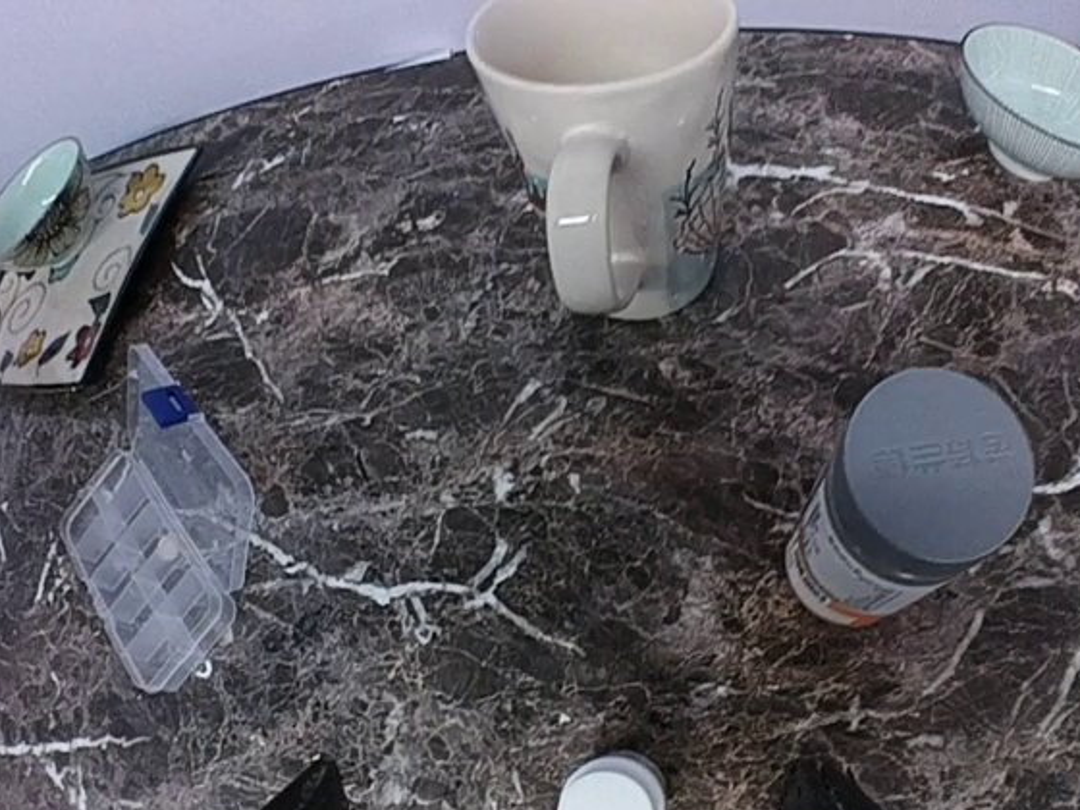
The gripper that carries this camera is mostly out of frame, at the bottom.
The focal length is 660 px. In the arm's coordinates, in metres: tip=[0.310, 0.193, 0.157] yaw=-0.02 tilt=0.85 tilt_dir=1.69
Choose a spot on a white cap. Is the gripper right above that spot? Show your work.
White cap: at (612, 805)
Going straight down, the gripper lands at: (621, 762)
Offset right in the image: about -0.003 m
Offset up in the image: about -0.012 m
Image right, in the arm's axes = (cos(yaw), sin(yaw)) = (cos(-0.02), sin(-0.02)) = (1.000, -0.020)
Image up, in the arm's axes = (-sin(yaw), cos(yaw)) = (0.020, 1.000)
Move = offset right * image right + offset up * image up = -0.003 * (1.000, -0.020) + (-0.012) * (0.020, 1.000) = (-0.003, -0.012) m
Target = tip + move = (0.310, 0.193) + (-0.003, -0.012) = (0.307, 0.181) m
Distance to move = sqrt((-0.003)^2 + (-0.012)^2) = 0.012 m
Lined up (within 0.02 m)? 0.012 < 0.02, so yes
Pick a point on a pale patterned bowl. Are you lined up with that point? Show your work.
Pale patterned bowl: at (1053, 114)
Going straight down, the gripper lands at: (621, 762)
Offset right in the image: about 0.273 m
Offset up in the image: about 0.307 m
Image right, in the arm's axes = (cos(yaw), sin(yaw)) = (cos(-0.02), sin(-0.02)) = (1.000, -0.020)
Image up, in the arm's axes = (-sin(yaw), cos(yaw)) = (0.020, 1.000)
Move = offset right * image right + offset up * image up = 0.273 * (1.000, -0.020) + 0.307 * (0.020, 1.000) = (0.279, 0.302) m
Target = tip + move = (0.310, 0.193) + (0.279, 0.302) = (0.589, 0.495) m
Distance to move = sqrt(0.279^2 + 0.302^2) = 0.411 m
Lined up (within 0.02 m)? 0.411 >= 0.02, so no
